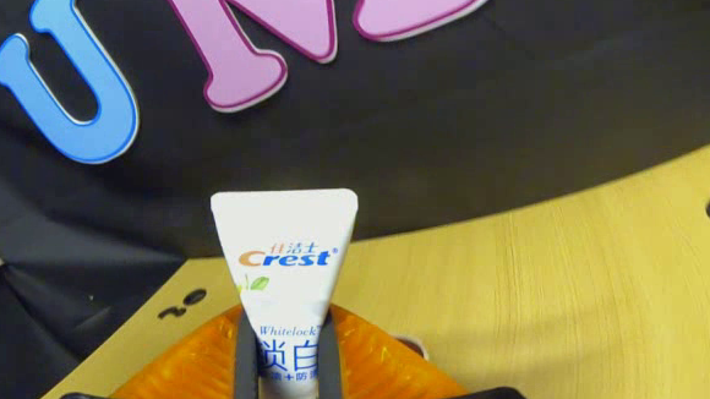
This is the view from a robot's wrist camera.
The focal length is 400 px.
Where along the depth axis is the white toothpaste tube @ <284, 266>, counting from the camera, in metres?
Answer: It's about 0.12 m away.
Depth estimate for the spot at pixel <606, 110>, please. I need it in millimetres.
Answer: 404 mm.
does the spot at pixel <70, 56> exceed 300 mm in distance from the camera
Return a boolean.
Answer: true
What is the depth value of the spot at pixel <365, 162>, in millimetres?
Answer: Looks like 517 mm.
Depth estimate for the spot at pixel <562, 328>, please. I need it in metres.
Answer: Approximately 0.35 m.
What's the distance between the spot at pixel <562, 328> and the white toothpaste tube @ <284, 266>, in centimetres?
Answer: About 36 cm, straight-line.
